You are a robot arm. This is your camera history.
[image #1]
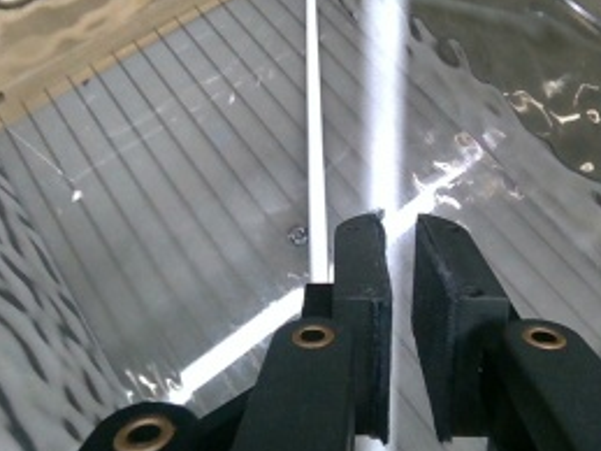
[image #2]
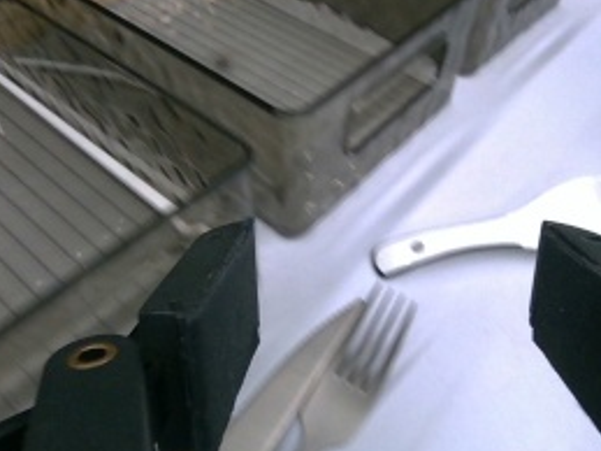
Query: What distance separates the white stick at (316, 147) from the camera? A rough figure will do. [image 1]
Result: Approx. 19 cm
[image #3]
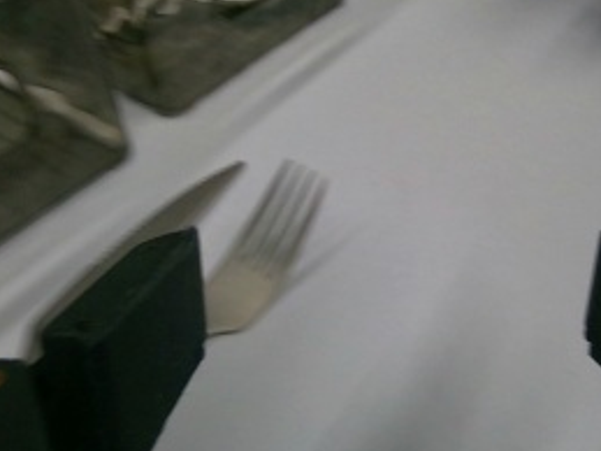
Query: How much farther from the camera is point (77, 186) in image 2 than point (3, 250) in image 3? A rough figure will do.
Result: 7 cm
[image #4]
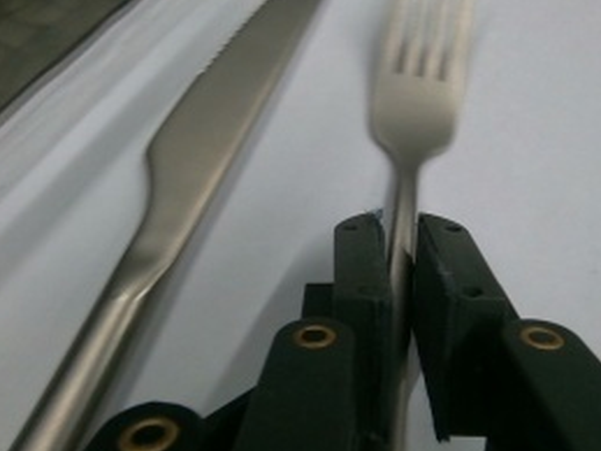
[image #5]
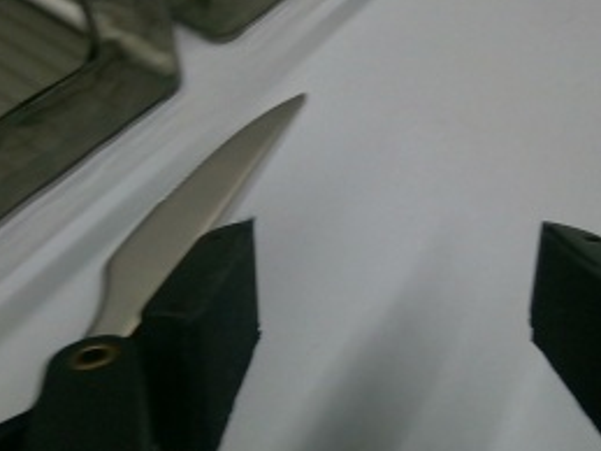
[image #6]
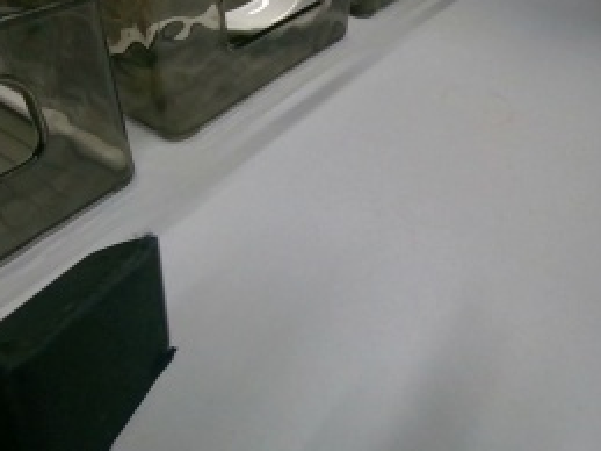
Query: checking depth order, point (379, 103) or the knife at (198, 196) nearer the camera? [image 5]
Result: The knife at (198, 196)
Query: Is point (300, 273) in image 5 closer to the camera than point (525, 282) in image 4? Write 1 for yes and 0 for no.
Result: 0
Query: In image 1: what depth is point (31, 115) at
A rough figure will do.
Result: Approx. 22 cm
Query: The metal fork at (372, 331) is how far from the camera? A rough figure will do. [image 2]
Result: Approx. 21 cm
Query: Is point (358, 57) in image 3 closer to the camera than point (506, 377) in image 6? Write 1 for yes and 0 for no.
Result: 0
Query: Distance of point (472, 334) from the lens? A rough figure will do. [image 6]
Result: Approx. 17 cm
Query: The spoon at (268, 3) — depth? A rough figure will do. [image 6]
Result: Approx. 24 cm
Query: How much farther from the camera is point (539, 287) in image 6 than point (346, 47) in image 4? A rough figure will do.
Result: 4 cm
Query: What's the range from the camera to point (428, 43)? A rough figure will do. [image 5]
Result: Approx. 22 cm
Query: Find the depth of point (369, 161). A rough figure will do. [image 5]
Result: Approx. 19 cm
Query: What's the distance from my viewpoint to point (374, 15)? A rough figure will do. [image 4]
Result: Approx. 15 cm
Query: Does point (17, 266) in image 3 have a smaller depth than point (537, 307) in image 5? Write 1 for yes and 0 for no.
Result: 0
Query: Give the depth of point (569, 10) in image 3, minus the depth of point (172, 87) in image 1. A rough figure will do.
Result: 10 cm
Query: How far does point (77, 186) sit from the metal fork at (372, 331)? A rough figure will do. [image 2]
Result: Approx. 16 cm
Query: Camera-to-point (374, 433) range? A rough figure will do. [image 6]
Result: Approx. 15 cm
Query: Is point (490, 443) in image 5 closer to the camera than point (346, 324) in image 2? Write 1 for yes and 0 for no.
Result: 1
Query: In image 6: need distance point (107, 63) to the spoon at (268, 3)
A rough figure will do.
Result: Approx. 10 cm
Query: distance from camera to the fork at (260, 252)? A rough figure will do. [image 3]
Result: Approx. 19 cm
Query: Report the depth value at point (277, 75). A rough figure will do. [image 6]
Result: Approx. 27 cm
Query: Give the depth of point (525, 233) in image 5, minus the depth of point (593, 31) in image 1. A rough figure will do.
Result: 4 cm
